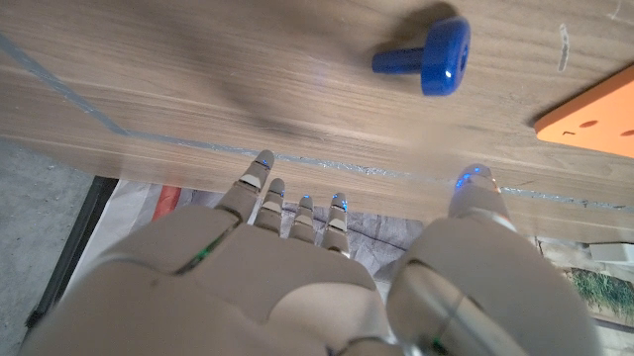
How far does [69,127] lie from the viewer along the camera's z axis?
27.2 cm

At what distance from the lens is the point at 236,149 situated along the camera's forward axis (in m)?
0.284

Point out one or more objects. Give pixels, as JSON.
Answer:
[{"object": "peg", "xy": [428, 59]}]

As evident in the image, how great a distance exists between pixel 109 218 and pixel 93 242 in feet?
0.163

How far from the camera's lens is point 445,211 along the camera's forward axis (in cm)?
45.5

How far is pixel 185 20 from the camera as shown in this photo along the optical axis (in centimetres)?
12.9

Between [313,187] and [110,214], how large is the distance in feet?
1.442

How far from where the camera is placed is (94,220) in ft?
1.540

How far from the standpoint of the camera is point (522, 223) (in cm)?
49.4

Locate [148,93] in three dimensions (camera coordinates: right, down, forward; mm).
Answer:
(-152, -75, 196)

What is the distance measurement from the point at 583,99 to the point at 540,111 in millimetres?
22

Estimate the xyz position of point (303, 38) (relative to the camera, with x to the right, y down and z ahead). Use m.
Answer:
(-0.010, -0.082, 0.133)

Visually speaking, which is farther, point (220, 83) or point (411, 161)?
point (411, 161)

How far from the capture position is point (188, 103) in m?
0.204

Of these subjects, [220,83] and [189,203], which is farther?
[189,203]

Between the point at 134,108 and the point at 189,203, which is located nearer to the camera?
the point at 134,108

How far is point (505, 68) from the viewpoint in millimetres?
139

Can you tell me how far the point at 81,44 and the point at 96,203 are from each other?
1.534 feet
